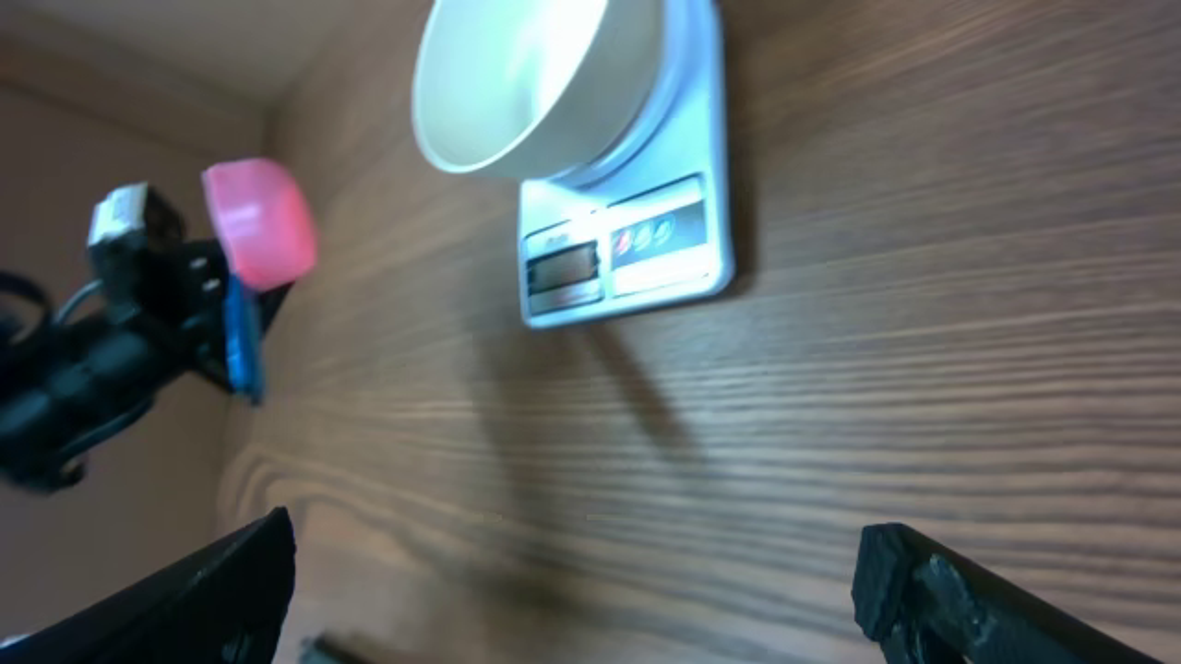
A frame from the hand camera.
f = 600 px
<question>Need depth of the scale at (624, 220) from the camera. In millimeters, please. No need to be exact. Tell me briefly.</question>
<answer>Roughly 340 millimeters from the viewpoint.</answer>
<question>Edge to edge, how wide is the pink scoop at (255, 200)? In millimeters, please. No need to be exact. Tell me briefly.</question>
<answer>Around 48 millimeters, I'd say.</answer>
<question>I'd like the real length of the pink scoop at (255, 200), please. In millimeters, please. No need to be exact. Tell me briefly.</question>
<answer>Maybe 70 millimeters.</answer>
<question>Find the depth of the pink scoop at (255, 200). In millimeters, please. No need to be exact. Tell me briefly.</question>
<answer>Depth: 319 millimeters.</answer>
